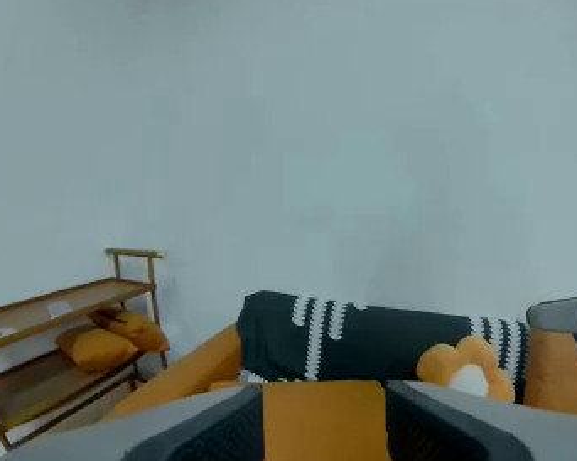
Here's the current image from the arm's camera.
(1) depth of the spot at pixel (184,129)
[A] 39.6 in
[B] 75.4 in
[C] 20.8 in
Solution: A
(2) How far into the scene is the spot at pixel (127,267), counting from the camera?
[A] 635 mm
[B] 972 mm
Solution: B
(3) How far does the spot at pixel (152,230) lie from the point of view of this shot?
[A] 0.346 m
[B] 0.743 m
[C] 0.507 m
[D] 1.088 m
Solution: D
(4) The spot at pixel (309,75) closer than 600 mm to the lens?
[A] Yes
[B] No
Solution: B
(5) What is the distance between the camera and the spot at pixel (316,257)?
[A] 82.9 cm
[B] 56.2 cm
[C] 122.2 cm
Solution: A
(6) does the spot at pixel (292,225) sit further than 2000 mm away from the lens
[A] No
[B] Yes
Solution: A
